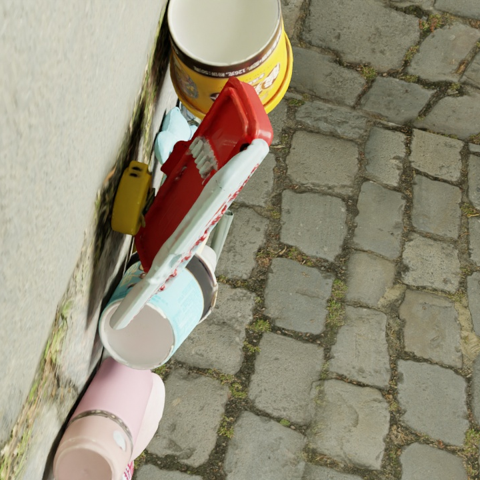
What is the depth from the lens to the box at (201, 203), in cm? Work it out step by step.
Edges: (262, 106), (110, 318)
True size parallel to the image plane ≈ 21.9 cm
Apparent size = √((262 − 110)² + (318 − 106)²) = 261 px
Focal length ≈ 610 px
Distance from the camera = focal length × true size ÷ apparent size = 610 × 21.9 ÷ 261 = 51.2 cm
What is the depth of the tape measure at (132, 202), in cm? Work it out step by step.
Edges: (145, 163), (122, 233)
True size parallel to the image plane ≈ 6.2 cm
Apparent size = √((145 − 122)² + (233 − 163)²) = 74 px
Distance from the camera = focal length × true size ÷ apparent size = 610 × 6.2 ÷ 74 = 51.1 cm
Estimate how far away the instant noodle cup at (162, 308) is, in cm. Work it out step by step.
Edges: (208, 246), (112, 357)
True size parallel to the image plane ≈ 15.3 cm
Apparent size = √((208 − 112)² + (357 − 246)²) = 147 px
Distance from the camera = focal length × true size ÷ apparent size = 610 × 15.3 ÷ 147 = 63.5 cm
